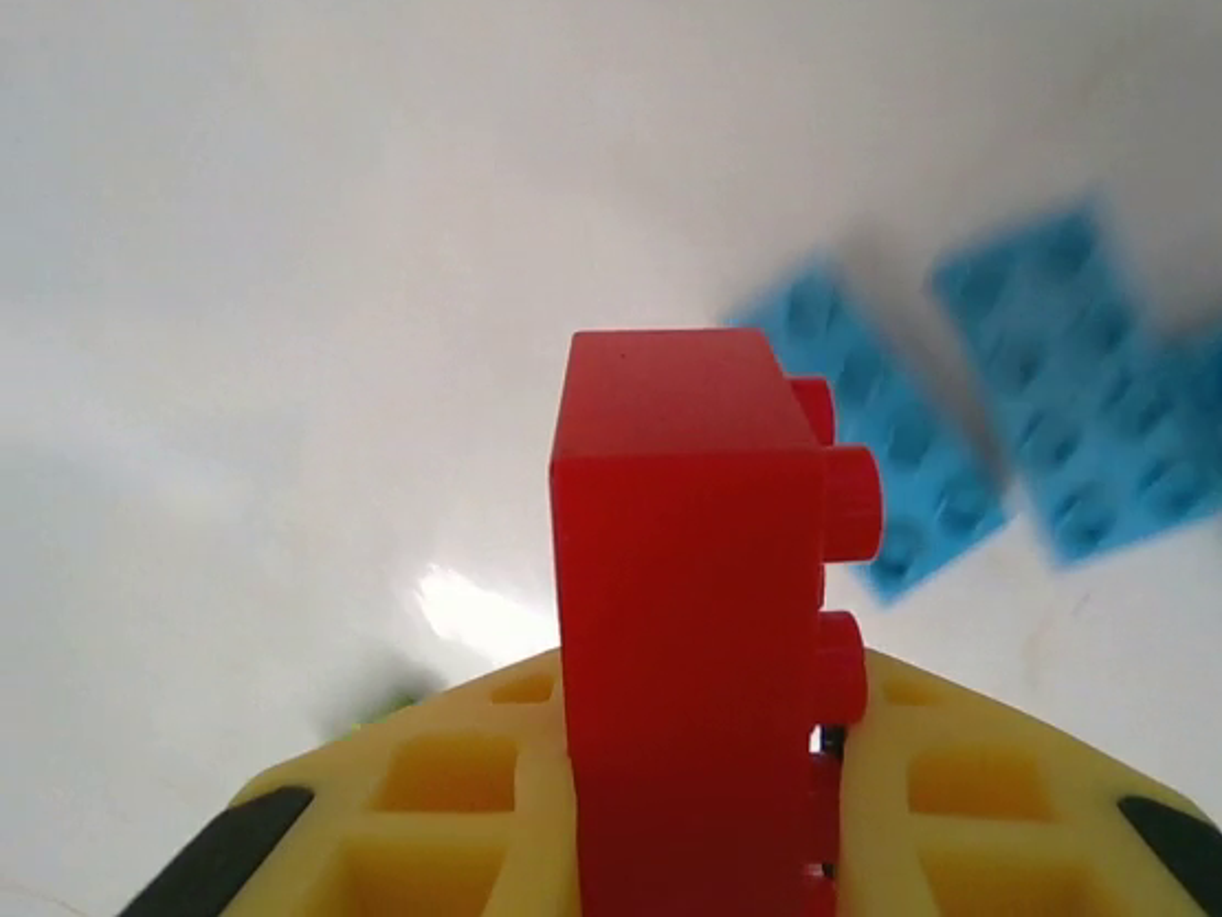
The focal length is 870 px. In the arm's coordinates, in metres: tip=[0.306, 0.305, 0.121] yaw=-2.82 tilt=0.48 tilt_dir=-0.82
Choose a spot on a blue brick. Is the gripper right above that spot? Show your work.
Blue brick: at (939, 493)
Spot straight below the gripper: (711, 698)
Offset right in the picture ≈ 0.028 m
Offset up in the picture ≈ 0.011 m
Picture right, in the arm's axes = (cos(yaw), sin(yaw)) = (cos(-2.82), sin(-2.82)) = (-0.949, -0.316)
Picture up, in the arm's axes = (-sin(yaw), cos(yaw)) = (0.316, -0.949)
Move = offset right · picture right + offset up · picture up = 0.028 · (-0.949, -0.316) + 0.011 · (0.316, -0.949) = (-0.023, -0.019) m
New position = tip + move = (0.306, 0.305) + (-0.023, -0.019) = (0.283, 0.286) m
Distance to move = √((-0.023)² + (-0.019)²) = 0.030 m
Lined up (within 0.02 m)? 0.030 ≥ 0.02, so no
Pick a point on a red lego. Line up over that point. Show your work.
Red lego: at (706, 498)
Spot straight below the gripper: (711, 698)
Offset right in the picture ≈ 0.006 m
Offset up in the picture ≈ 0.027 m
Picture right, in the arm's axes = (cos(yaw), sin(yaw)) = (cos(-2.82), sin(-2.82)) = (-0.949, -0.316)
Picture up, in the arm's axes = (-sin(yaw), cos(yaw)) = (0.316, -0.949)
Move = offset right · picture right + offset up · picture up = 0.006 · (-0.949, -0.316) + 0.027 · (0.316, -0.949) = (0.003, -0.028) m
New position = tip + move = (0.306, 0.305) + (0.003, -0.028) = (0.309, 0.277) m
Distance to move = √(0.003² + (-0.028)²) = 0.028 m
Lined up already (within 0.02 m)? 0.028 ≥ 0.02, so no
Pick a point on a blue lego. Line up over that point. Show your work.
Blue lego: at (1102, 432)
Spot straight below the gripper: (711, 698)
Offset right in the picture ≈ 0.057 m
Offset up in the picture ≈ 0.023 m
Picture right, in the arm's axes = (cos(yaw), sin(yaw)) = (cos(-2.82), sin(-2.82)) = (-0.949, -0.316)
Picture up, in the arm's axes = (-sin(yaw), cos(yaw)) = (0.316, -0.949)
Move = offset right · picture right + offset up · picture up = 0.057 · (-0.949, -0.316) + 0.023 · (0.316, -0.949) = (-0.047, -0.040) m
New position = tip + move = (0.306, 0.305) + (-0.047, -0.040) = (0.259, 0.265) m
Distance to move = √((-0.047)² + (-0.040)²) = 0.062 m
Lined up already (within 0.02 m)? 0.062 ≥ 0.02, so no
